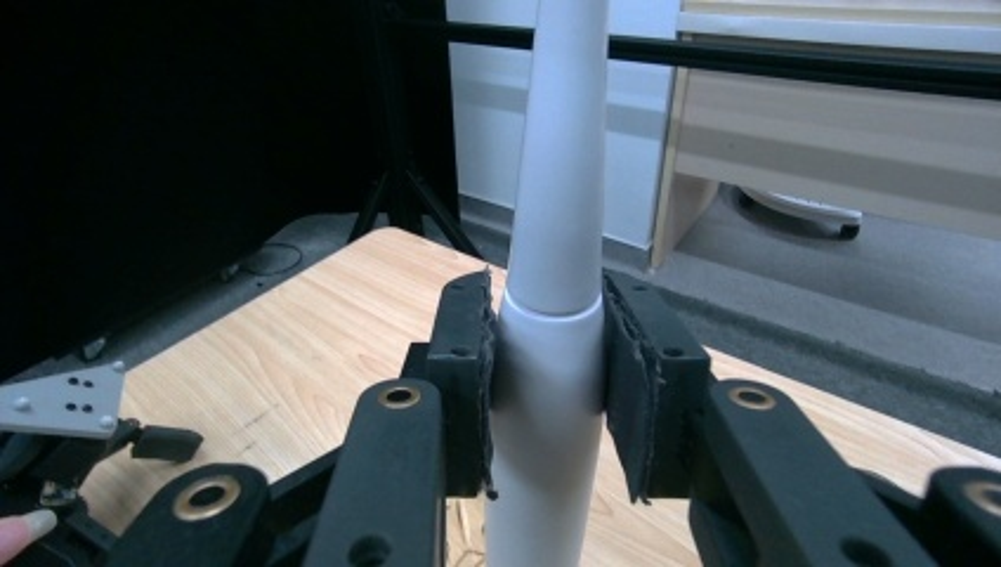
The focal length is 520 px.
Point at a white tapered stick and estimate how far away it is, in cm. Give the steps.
Pixel: (551, 350)
Opposite edges: (507, 280), (599, 286)
Span in the image = sqrt((599 - 507)**2 + (286 - 280)**2) = 92 px
Real span ~ 1.6 cm
Depth = focal length * real span / span in the image = 520 * 1.6 / 92 = 9.0 cm
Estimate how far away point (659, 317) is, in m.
0.085
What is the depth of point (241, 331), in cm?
49.7
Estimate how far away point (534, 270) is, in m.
0.084
